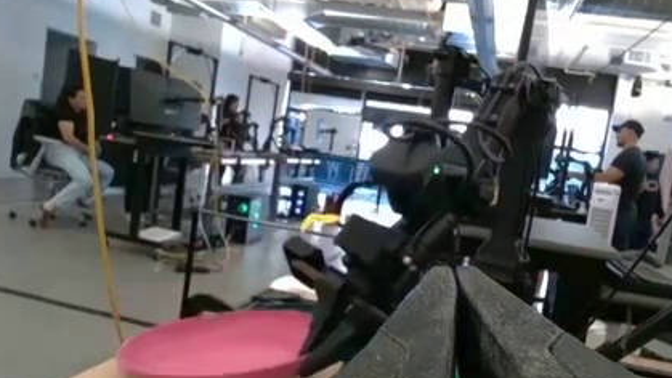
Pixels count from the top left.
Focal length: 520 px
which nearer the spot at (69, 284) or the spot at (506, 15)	The spot at (69, 284).
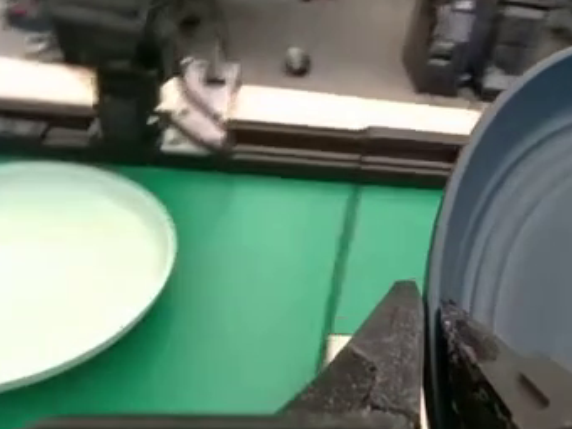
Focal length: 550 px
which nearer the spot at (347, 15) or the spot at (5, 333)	The spot at (5, 333).
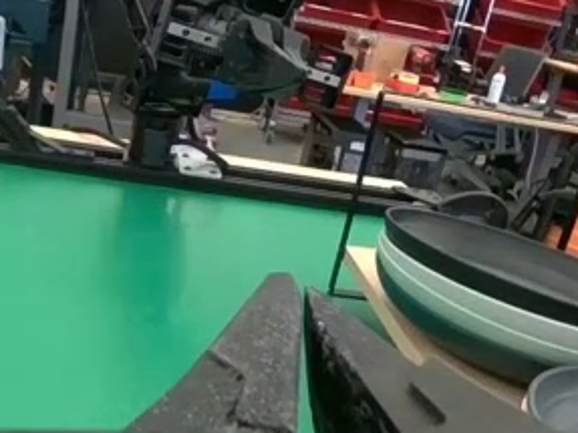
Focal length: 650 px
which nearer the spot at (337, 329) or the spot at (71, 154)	The spot at (337, 329).
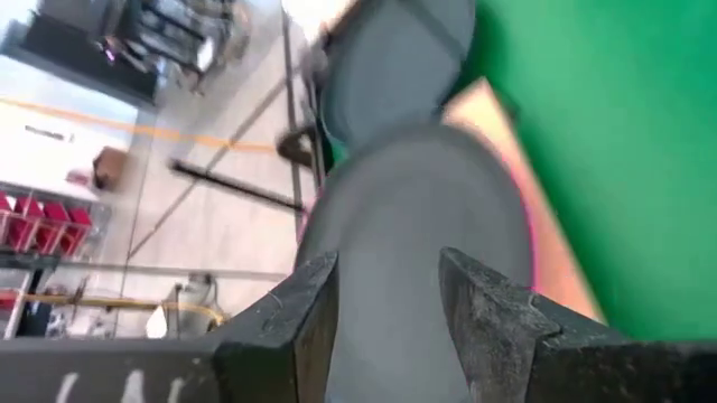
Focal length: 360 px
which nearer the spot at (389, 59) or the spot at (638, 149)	The spot at (638, 149).
